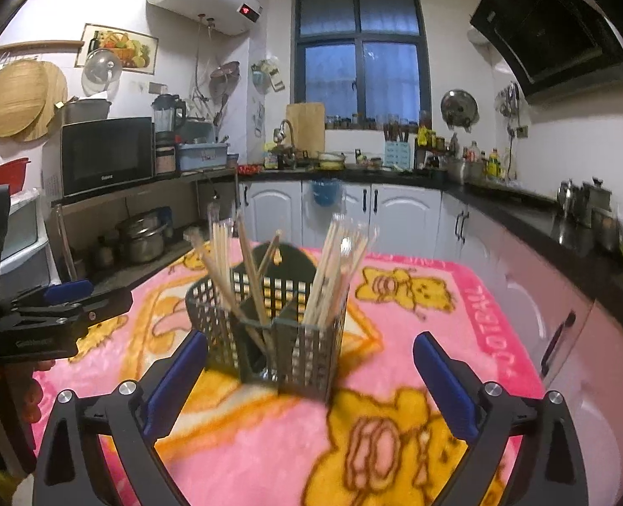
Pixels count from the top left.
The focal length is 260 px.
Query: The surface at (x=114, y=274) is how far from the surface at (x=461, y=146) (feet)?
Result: Around 7.5 feet
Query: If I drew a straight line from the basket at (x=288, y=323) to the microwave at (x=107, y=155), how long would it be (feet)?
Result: Around 3.1 feet
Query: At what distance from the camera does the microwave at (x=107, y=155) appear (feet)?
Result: Around 2.2 feet
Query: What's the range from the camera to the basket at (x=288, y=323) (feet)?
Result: Around 0.8 feet
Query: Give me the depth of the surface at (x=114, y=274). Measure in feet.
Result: Around 2.9 feet
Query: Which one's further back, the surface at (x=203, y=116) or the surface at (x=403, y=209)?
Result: The surface at (x=203, y=116)
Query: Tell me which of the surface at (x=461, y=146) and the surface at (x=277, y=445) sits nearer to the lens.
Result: The surface at (x=277, y=445)
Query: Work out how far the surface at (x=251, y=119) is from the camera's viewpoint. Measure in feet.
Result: Around 5.9 feet
